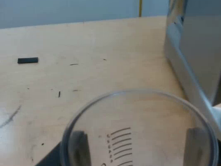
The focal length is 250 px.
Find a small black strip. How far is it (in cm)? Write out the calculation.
Position in the image: (28, 60)
Edges: (17, 61), (38, 60)
Size in pixels = sqrt((38 - 17)^2 + (61 - 60)^2) = 21 px
Physical size: about 3.2 cm
Depth = focal length * physical size / size in pixels = 250 * 3.2 / 21 = 38.1 cm
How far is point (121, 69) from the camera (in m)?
0.386
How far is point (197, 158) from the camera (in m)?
0.102
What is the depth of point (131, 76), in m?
0.373
